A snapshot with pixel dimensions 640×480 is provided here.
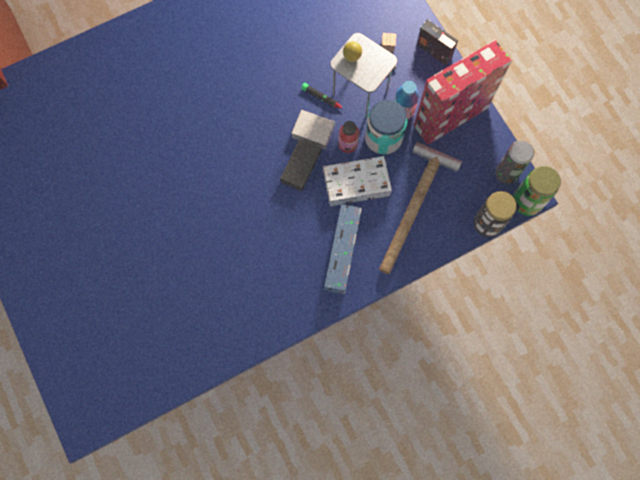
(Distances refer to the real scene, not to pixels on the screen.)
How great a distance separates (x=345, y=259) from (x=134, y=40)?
0.746 m

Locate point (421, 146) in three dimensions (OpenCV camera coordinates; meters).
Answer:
(0.229, -0.211, 1.629)

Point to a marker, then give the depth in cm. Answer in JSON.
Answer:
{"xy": [321, 96], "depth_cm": 167.5}

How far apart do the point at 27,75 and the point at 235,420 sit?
43.85 inches

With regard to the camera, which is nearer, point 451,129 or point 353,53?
point 353,53

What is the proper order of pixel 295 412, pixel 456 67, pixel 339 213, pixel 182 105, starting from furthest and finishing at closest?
pixel 295 412
pixel 182 105
pixel 339 213
pixel 456 67

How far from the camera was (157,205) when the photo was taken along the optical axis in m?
1.621

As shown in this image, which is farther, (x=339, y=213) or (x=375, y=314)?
(x=375, y=314)

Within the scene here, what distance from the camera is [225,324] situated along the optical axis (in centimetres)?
154.8

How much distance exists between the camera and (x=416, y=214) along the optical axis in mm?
1597

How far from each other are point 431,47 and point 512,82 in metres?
0.849

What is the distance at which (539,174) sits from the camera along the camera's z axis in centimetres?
149.1

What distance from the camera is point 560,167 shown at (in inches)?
92.81

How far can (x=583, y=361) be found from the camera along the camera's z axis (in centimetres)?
218.8

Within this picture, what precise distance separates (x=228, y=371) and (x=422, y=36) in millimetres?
880

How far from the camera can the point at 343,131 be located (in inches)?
62.09

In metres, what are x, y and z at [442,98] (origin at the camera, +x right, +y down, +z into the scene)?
(0.246, -0.284, 1.451)

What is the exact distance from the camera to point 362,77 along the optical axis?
1.550 m
